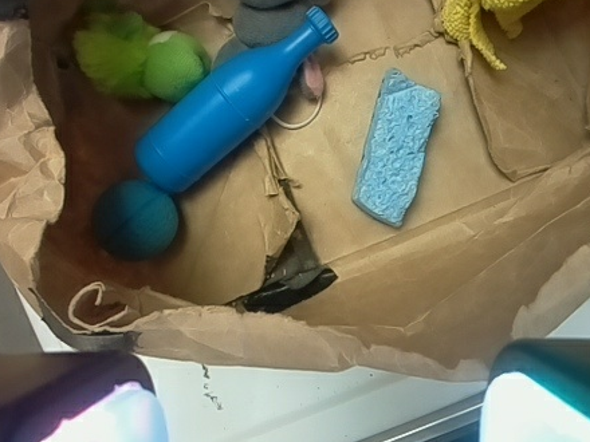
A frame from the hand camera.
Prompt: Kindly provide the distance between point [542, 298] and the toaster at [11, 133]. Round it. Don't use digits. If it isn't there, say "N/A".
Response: N/A

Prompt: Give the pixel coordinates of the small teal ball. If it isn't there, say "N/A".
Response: [136, 218]

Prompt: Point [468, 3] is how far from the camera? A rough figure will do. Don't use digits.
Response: one hundred ninety-nine millimetres

